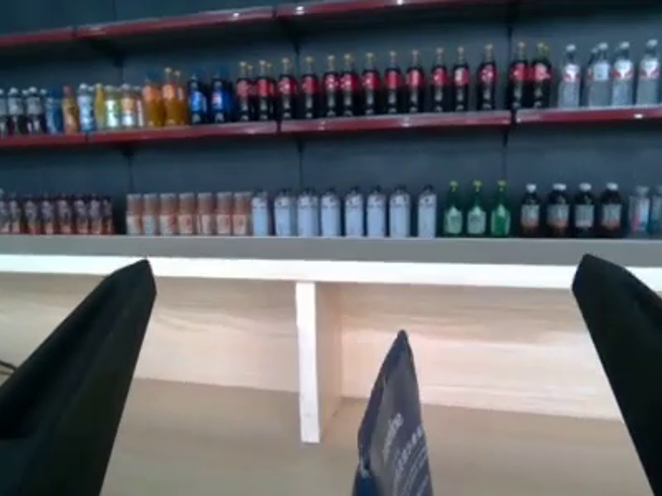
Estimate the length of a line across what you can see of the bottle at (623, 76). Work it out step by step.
Actual size: about 18.4 cm
Edges: (623, 42), (623, 104)
Apparent size = 104 - 42 = 62 px
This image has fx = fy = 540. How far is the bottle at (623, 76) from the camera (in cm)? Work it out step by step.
Depth = focal length * actual size / apparent size = 540 * 18.4 / 62 = 160.3 cm
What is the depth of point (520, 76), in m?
1.680
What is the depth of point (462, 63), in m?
1.726
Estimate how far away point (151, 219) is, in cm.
196.2
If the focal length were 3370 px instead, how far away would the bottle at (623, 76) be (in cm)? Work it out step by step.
Depth = focal length * actual size / apparent size = 3370 * 18.4 / 62 = 1000.1 cm
